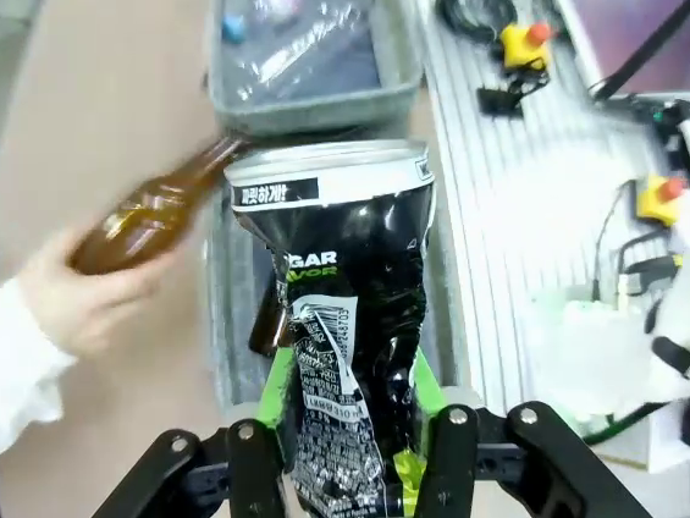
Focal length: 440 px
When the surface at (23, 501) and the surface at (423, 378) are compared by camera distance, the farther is the surface at (23, 501).
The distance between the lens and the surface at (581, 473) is 8.2 centimetres.
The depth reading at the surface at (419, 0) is 74.2 centimetres.
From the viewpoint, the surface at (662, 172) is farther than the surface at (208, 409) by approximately 27.3 centimetres.
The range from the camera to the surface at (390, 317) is 11.6 centimetres.
